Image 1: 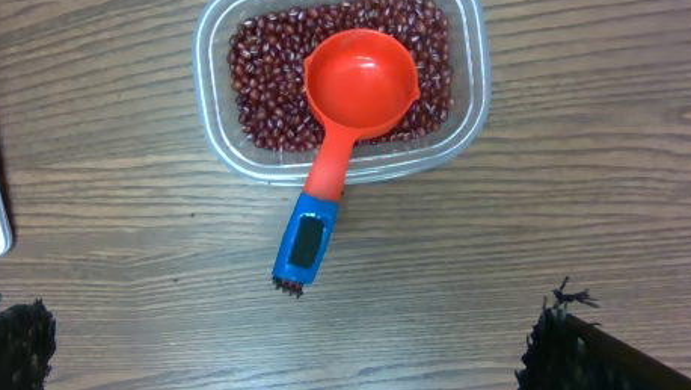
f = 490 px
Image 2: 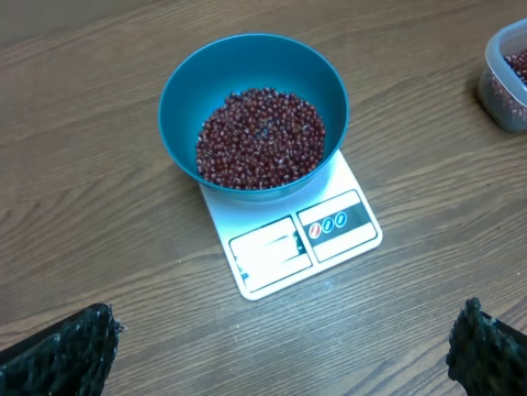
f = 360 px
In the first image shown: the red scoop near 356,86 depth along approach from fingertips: 7.9 in
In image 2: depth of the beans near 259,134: 14.4 in
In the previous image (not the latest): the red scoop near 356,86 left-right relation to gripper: Right
